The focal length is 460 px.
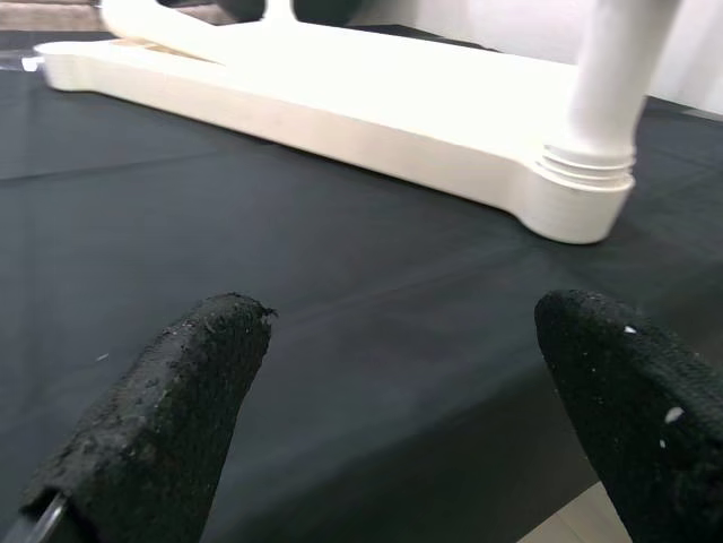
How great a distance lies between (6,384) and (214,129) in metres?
0.265

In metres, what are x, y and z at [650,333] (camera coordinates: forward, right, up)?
(0.075, 0.046, -0.009)

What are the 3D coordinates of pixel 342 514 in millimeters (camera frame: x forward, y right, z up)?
(134, -7, -70)

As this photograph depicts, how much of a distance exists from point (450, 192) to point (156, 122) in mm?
247

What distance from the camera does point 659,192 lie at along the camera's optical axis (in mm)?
336

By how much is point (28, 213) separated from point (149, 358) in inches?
9.25

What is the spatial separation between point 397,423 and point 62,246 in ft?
0.603

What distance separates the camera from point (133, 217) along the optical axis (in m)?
0.250

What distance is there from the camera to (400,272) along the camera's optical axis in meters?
0.227

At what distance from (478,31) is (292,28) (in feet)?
1.167

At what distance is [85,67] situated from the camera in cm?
42.0

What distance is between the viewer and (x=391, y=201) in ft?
0.943

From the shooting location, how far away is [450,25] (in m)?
0.848

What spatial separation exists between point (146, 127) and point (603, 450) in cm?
38.6

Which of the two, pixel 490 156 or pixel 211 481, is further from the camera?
pixel 490 156

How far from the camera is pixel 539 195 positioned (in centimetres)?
25.1

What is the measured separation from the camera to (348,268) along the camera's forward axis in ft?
0.742

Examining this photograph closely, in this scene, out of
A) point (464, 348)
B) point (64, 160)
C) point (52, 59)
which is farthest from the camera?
point (52, 59)

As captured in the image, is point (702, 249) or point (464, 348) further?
point (702, 249)

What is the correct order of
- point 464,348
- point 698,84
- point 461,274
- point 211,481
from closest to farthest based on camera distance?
point 211,481 < point 464,348 < point 461,274 < point 698,84

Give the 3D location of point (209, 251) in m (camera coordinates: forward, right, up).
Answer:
(0.229, -0.078, 0.011)

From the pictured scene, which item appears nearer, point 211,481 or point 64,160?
point 211,481

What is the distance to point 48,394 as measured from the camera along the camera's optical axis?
15.2 cm
